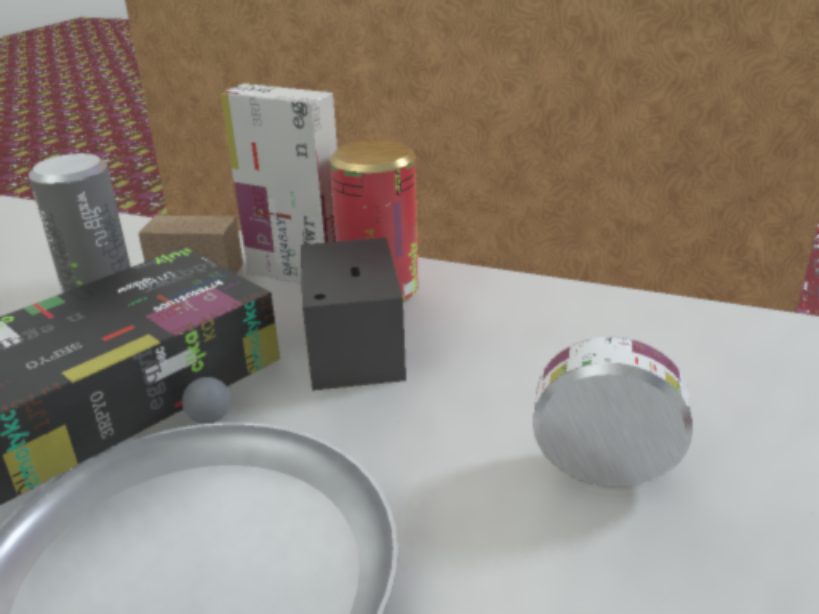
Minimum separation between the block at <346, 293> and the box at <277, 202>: 0.045 m
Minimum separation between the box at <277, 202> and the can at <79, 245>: 0.101 m
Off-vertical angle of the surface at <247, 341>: 0 deg
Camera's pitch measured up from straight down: 60 deg
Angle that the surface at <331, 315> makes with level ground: 90 deg
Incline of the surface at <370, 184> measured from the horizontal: 90 deg
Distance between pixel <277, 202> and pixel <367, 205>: 0.096 m
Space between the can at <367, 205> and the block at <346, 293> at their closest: 0.004 m
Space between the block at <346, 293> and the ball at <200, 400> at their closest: 0.055 m
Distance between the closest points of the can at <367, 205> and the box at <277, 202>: 0.006 m
